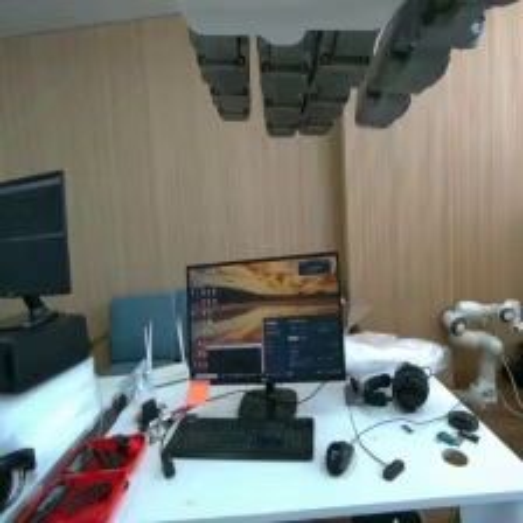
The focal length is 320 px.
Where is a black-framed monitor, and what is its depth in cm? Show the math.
Pixel: (269, 323)
Edges: (191, 340), (342, 332)
Span in the image = √((342 - 191)² + (340 - 332)²) = 151 px
True span ≈ 53.2 cm
Distance from the camera = focal length × true span / span in the image = 320 × 53.2 / 151 = 112.7 cm
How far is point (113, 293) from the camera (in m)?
2.941
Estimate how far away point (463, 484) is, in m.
0.751
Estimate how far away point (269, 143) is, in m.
2.830
